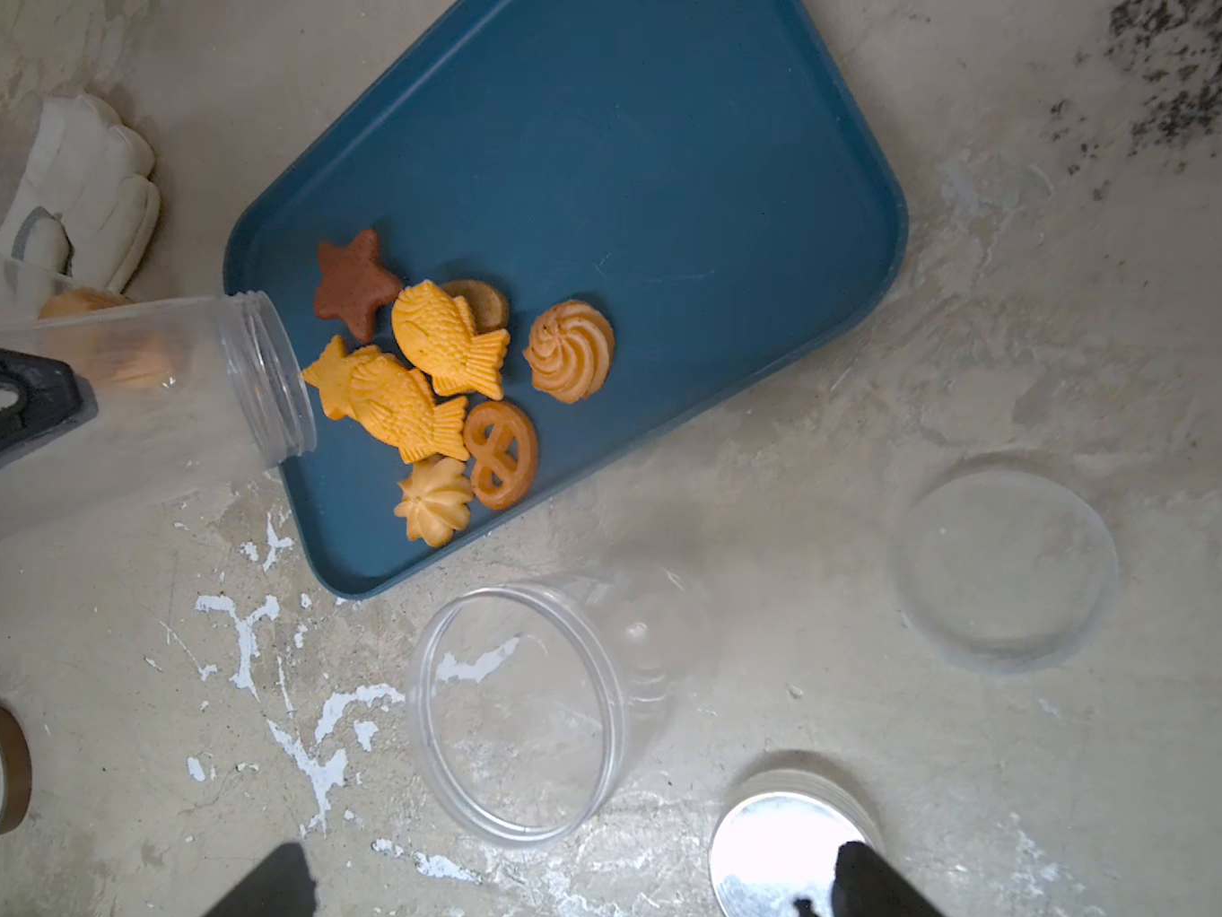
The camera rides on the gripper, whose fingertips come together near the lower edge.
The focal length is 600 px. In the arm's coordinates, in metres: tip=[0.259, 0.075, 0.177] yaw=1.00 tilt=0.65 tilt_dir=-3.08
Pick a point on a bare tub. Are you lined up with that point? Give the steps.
Bare tub: at (519, 708)
Going straight down, the gripper lands at: (738, 687)
Offset right in the image ≈ -0.037 m
Offset up in the image ≈ 0.012 m (measured parallel to the ground, though from here the point appears below the landing spot)
Image right, in the arm's axes = (cos(yaw), sin(yaw)) = (cos(1.00), sin(1.00)) = (0.540, 0.841)
Image up, in the arm's axes = (-sin(yaw), cos(yaw)) = (-0.841, 0.540)
Move = offset right * image right + offset up * image up = -0.037 * (0.540, 0.841) + 0.012 * (-0.841, 0.540) = (-0.030, -0.025) m
Goal = tip + move = (0.259, 0.075) + (-0.030, -0.025) = (0.229, 0.050) m
Length of the move = sqrt((-0.030)^2 + (-0.025)^2) = 0.039 m
Lined up (within 0.02 m)? 0.039 >= 0.02, so no
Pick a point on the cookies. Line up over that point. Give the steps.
Cookies: at (442, 338)
Going straight down, the gripper lands at: (738, 687)
Offset right in the image ≈ -0.121 m
Offset up in the image ≈ 0.140 m
Image right, in the arm's axes = (cos(yaw), sin(yaw)) = (cos(1.00), sin(1.00)) = (0.540, 0.841)
Image up, in the arm's axes = (-sin(yaw), cos(yaw)) = (-0.841, 0.540)
Move = offset right * image right + offset up * image up = -0.121 * (0.540, 0.841) + 0.140 * (-0.841, 0.540) = (-0.183, -0.026) m
Goal = tip + move = (0.259, 0.075) + (-0.183, -0.026) = (0.076, 0.049) m
Length of the move = sqrt((-0.183)^2 + (-0.026)^2) = 0.185 m
Already lined up (within 0.02 m)? 0.185 >= 0.02, so no
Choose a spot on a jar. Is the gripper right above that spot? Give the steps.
Jar: at (175, 391)
Going straight down, the gripper lands at: (738, 687)
Offset right in the image ≈ -0.174 m
Offset up in the image ≈ 0.103 m
Image right, in the arm's axes = (cos(yaw), sin(yaw)) = (cos(1.00), sin(1.00)) = (0.540, 0.841)
Image up, in the arm's axes = (-sin(yaw), cos(yaw)) = (-0.841, 0.540)
Move = offset right * image right + offset up * image up = -0.174 * (0.540, 0.841) + 0.103 * (-0.841, 0.540) = (-0.181, -0.091) m
Goal = tip + move = (0.259, 0.075) + (-0.181, -0.091) = (0.078, -0.016) m
Length of the move = sqrt((-0.181)^2 + (-0.091)^2) = 0.203 m
Lined up (within 0.02 m)? 0.203 >= 0.02, so no
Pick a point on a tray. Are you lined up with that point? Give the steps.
Tray: at (641, 138)
Going straight down, the gripper lands at: (738, 687)
Offset right in the image ≈ -0.037 m
Offset up in the image ≈ 0.219 m
Image right, in the arm's axes = (cos(yaw), sin(yaw)) = (cos(1.00), sin(1.00)) = (0.540, 0.841)
Image up, in the arm's axes = (-sin(yaw), cos(yaw)) = (-0.841, 0.540)
Move = offset right * image right + offset up * image up = -0.037 * (0.540, 0.841) + 0.219 * (-0.841, 0.540) = (-0.204, 0.087) m
Goal = tip + move = (0.259, 0.075) + (-0.204, 0.087) = (0.055, 0.162) m
Length of the move = sqrt((-0.204)^2 + 0.087^2) = 0.222 m
Lined up (within 0.02 m)? 0.222 >= 0.02, so no
